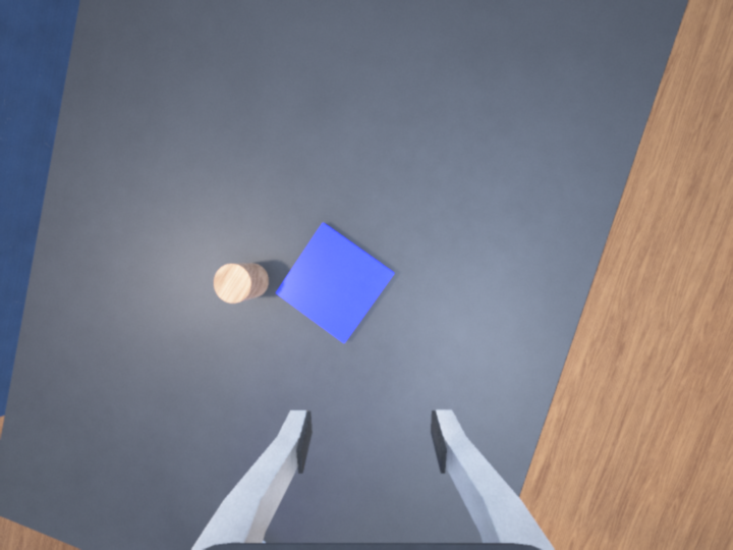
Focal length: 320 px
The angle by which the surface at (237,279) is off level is 0°.
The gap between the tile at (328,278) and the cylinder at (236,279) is 16 mm.
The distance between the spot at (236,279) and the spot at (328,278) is 99 mm.
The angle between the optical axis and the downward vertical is 8°.
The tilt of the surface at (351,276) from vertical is 90°.
